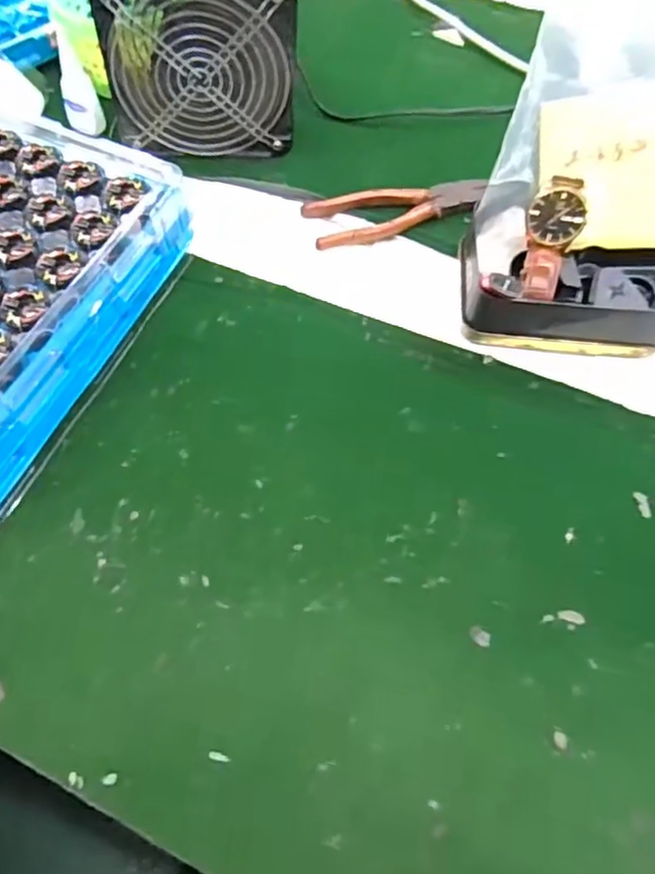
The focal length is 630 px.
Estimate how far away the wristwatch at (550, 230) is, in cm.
42.0
